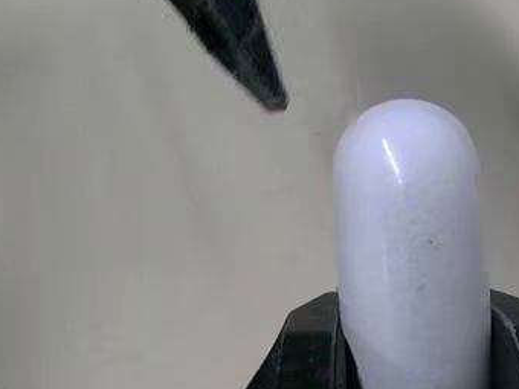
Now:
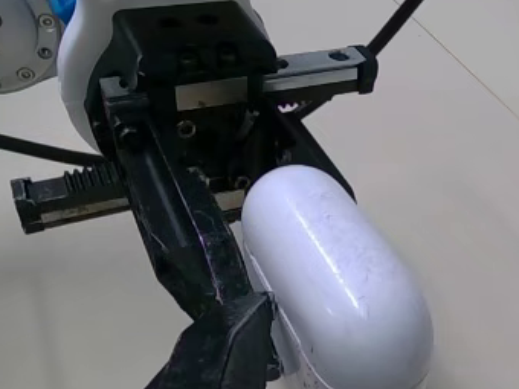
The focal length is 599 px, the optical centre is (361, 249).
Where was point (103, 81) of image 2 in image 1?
out of view
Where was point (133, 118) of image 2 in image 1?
out of view
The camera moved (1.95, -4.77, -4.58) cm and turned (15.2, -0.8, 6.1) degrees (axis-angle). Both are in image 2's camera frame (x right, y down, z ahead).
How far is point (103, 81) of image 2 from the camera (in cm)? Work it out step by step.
In image 1: out of view, so can't triangulate
Estimated depth ~ 15.1 cm
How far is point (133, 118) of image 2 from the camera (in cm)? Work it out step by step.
In image 1: out of view, so can't triangulate
Estimated depth ~ 14.2 cm
